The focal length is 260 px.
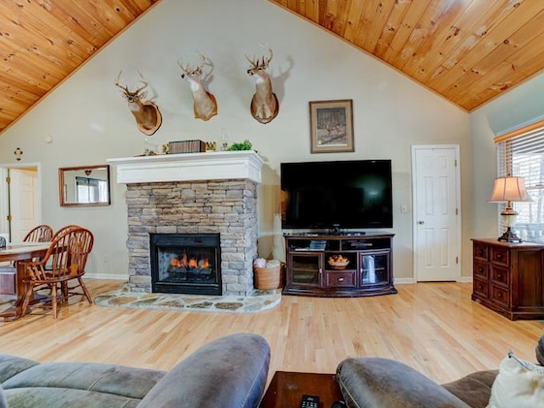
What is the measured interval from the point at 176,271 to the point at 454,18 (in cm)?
435

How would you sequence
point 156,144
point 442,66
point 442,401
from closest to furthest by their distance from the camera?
point 442,401 < point 442,66 < point 156,144

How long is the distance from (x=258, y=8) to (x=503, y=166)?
13.3 feet

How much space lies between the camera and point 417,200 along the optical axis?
3.74m

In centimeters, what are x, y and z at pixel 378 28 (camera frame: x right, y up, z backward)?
(135, 222, -326)

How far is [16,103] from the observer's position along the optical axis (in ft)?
14.7

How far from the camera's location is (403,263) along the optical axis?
12.3 feet

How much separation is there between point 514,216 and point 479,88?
1663 millimetres

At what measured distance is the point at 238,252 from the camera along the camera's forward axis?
332 cm

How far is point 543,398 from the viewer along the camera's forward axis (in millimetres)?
538

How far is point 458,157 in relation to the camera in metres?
3.69

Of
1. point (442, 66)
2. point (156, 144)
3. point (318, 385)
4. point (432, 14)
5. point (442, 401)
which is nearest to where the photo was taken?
point (442, 401)

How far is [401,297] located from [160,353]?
108 inches

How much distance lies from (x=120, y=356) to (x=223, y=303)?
1.17 m

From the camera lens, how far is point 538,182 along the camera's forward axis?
107 inches

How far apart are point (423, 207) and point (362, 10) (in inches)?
107

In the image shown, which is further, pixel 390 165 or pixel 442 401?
pixel 390 165

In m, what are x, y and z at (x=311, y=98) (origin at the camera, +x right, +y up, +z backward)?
(0.60, 1.58, -3.89)

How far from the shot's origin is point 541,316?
2.45 m

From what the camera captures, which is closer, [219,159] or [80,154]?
[219,159]

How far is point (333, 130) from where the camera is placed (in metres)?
3.86

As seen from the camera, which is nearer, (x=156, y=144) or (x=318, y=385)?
(x=318, y=385)

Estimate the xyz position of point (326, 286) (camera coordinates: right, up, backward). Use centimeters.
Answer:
(70, -106, -331)
